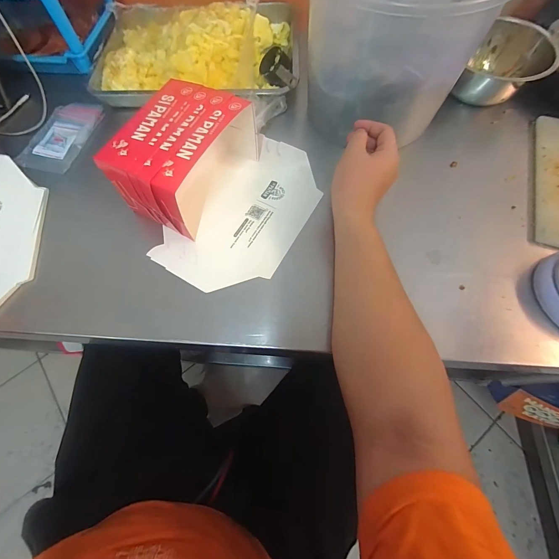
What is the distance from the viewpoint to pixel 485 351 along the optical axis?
16.30 inches

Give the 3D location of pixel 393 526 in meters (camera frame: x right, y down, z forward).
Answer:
(0.082, 0.179, 0.247)

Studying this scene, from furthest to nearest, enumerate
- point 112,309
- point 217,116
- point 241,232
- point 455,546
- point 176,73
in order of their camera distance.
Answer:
point 112,309 > point 176,73 > point 241,232 > point 217,116 > point 455,546

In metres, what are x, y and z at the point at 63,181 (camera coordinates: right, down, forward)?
(-0.369, -0.170, 0.475)

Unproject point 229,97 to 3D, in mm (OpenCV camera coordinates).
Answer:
(-70, -251, 388)

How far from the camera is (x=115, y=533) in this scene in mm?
374

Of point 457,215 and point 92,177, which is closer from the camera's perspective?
point 457,215

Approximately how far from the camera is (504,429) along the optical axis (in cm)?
107.5

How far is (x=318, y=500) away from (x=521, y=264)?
1.364ft

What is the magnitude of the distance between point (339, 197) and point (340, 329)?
0.545 feet

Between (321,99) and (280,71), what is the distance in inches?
4.20

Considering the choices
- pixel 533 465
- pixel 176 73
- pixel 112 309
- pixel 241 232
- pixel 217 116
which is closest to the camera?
pixel 217 116

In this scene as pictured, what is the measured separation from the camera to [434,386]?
0.980ft

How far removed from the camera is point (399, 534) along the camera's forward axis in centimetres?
24.3

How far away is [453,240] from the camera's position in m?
0.441

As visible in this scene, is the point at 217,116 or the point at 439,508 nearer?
the point at 439,508

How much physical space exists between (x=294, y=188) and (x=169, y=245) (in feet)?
0.687

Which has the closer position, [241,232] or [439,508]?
[439,508]

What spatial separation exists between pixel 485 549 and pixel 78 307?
0.614m

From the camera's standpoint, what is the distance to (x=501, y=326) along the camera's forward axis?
15.99 inches

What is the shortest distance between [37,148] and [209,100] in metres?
0.336

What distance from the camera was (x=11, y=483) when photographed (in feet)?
3.304

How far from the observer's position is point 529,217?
1.466ft
